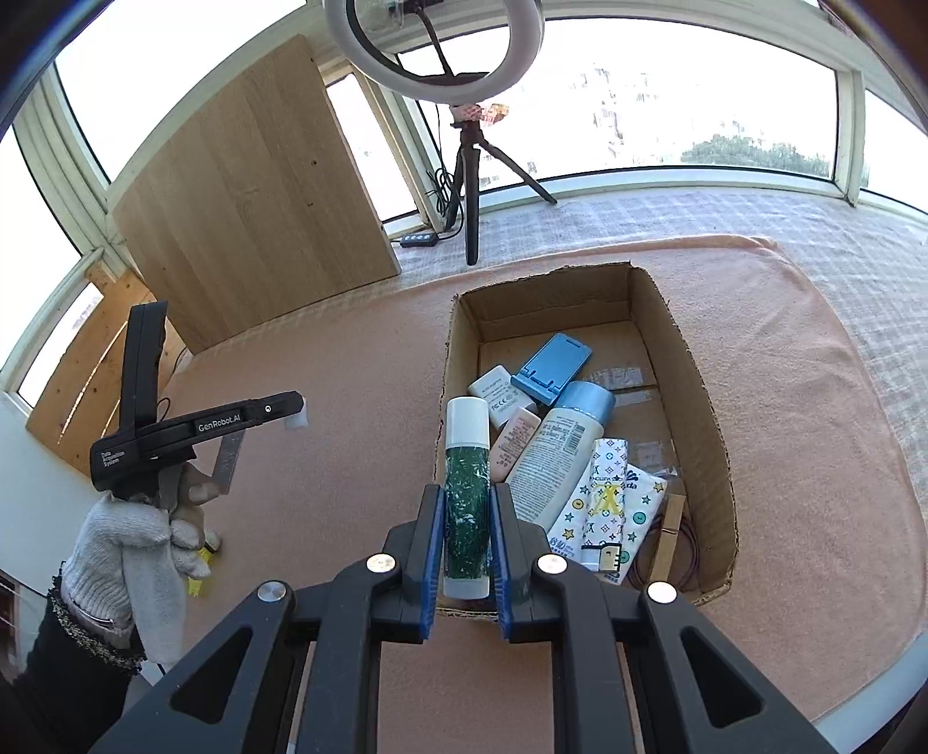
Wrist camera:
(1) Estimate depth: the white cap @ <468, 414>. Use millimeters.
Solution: 128 mm
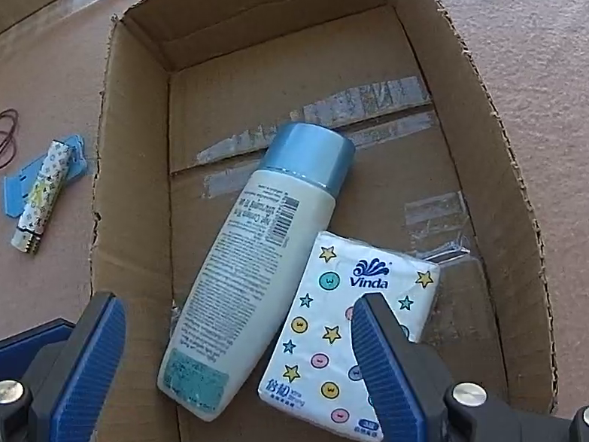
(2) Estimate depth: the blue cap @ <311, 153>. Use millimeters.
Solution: 210 mm
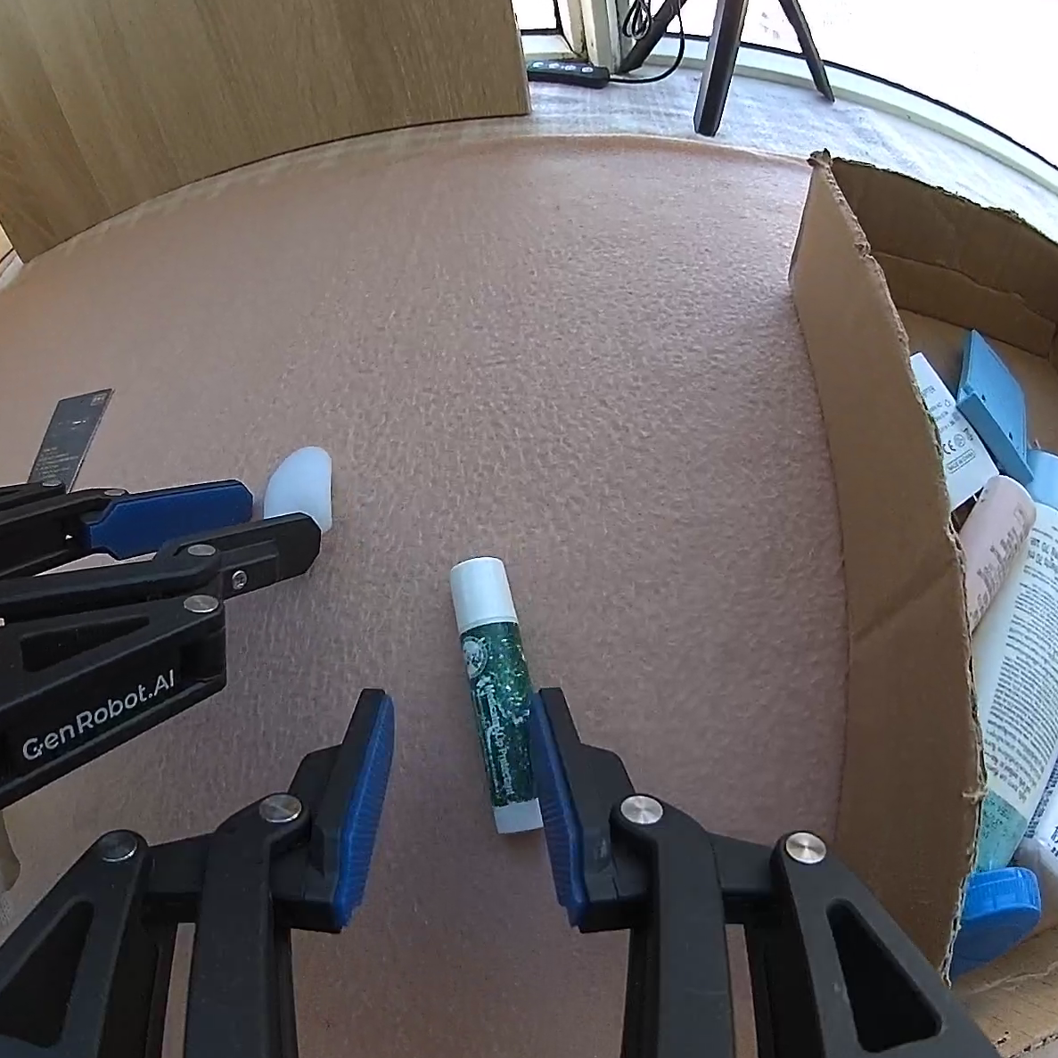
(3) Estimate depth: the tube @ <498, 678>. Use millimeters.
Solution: 129 mm
